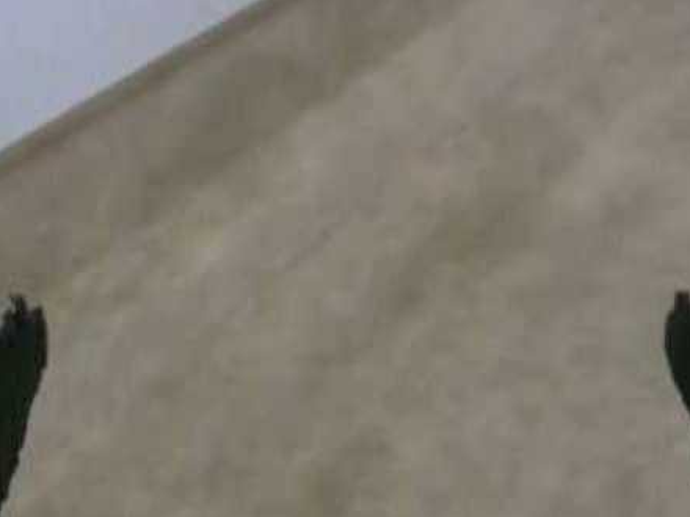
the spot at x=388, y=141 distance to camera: 66.7 centimetres
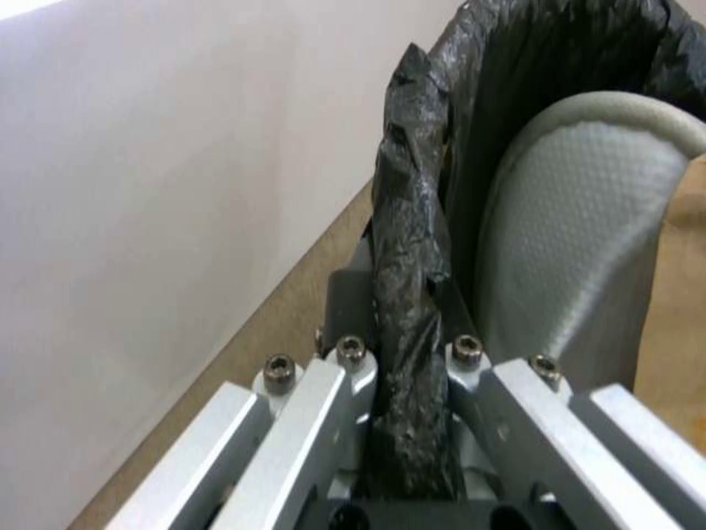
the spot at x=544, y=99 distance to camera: 16.5 centimetres
